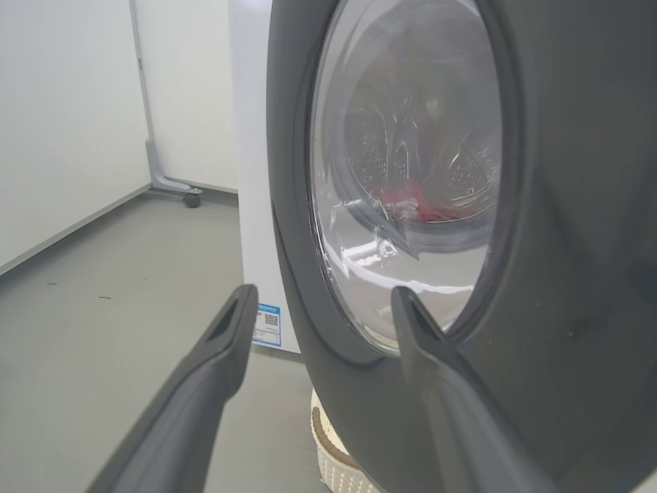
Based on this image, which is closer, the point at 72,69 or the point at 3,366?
the point at 3,366

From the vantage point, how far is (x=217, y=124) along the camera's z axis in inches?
43.78

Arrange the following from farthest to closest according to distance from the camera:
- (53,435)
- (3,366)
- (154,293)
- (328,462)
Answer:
1. (154,293)
2. (3,366)
3. (53,435)
4. (328,462)

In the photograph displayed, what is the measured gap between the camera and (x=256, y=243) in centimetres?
55.3

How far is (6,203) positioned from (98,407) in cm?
54.2

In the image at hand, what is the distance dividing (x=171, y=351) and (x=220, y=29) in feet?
2.912

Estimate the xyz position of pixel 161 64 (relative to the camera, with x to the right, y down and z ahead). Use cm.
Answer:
(-52.2, -57.2, 105.6)

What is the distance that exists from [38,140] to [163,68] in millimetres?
443

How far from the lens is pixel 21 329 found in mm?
687

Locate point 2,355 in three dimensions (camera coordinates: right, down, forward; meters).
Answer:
(-0.643, 0.212, 0.622)

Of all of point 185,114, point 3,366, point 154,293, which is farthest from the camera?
point 185,114

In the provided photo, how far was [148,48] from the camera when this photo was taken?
3.418 ft

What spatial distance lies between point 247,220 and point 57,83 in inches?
27.69

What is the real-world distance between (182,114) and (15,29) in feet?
1.536

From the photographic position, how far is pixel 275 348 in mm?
665

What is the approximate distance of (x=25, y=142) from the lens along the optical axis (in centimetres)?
76.1

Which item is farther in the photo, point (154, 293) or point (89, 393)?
point (154, 293)

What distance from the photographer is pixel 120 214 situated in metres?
1.193

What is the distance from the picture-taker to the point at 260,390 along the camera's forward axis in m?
0.616

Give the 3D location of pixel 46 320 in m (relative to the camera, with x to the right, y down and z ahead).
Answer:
(-0.629, 0.163, 0.718)

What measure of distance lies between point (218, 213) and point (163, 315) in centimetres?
56.0

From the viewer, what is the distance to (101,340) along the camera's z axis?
2.235ft

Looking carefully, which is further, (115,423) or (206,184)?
(206,184)
